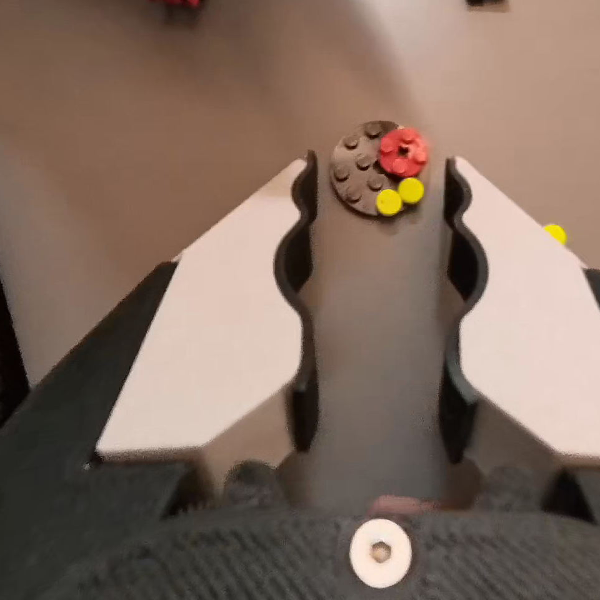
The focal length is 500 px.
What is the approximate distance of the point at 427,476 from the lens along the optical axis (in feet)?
0.494

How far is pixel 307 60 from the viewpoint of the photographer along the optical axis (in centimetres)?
16.3

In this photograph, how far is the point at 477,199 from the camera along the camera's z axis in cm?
10.4

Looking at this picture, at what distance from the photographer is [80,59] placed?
0.171 m

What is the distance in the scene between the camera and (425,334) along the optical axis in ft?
0.502

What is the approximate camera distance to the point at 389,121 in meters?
0.156

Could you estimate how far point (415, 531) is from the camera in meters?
0.056

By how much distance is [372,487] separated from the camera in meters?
0.152

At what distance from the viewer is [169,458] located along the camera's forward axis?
7.1 centimetres
